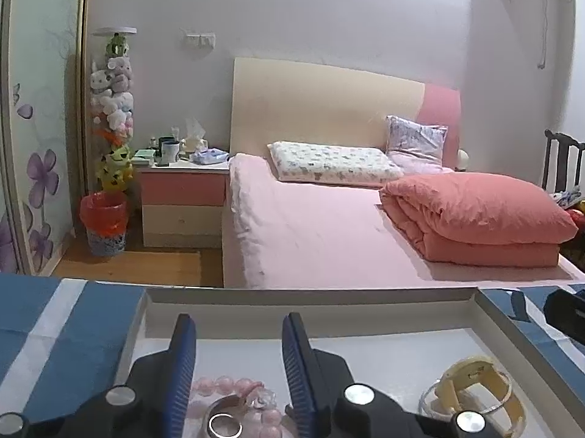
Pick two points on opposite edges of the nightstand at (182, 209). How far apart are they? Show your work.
True size ~ 46.7 cm
Opposite edges: (182, 160), (182, 248)
Apparent size = 248 - 160 = 88 px
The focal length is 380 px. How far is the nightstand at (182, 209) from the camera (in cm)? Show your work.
Depth = focal length * true size / apparent size = 380 * 46.7 / 88 = 201.7 cm
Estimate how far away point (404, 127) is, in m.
1.991
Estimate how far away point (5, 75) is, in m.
1.106
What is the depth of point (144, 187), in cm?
187.5
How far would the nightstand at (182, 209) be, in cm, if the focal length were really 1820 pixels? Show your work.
Depth = focal length * true size / apparent size = 1820 * 46.7 / 88 = 965.8 cm
